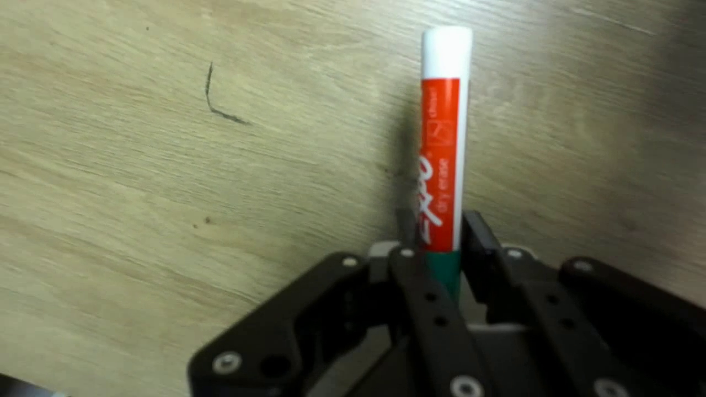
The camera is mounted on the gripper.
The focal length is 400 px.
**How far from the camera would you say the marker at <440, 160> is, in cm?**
14.5 centimeters

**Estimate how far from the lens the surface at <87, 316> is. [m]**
0.303 meters

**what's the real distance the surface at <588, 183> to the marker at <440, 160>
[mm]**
127 millimeters

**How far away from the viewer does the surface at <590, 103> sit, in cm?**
21.3 centimeters

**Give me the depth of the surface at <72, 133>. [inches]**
10.1 inches

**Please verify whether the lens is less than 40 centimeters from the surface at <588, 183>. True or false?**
true

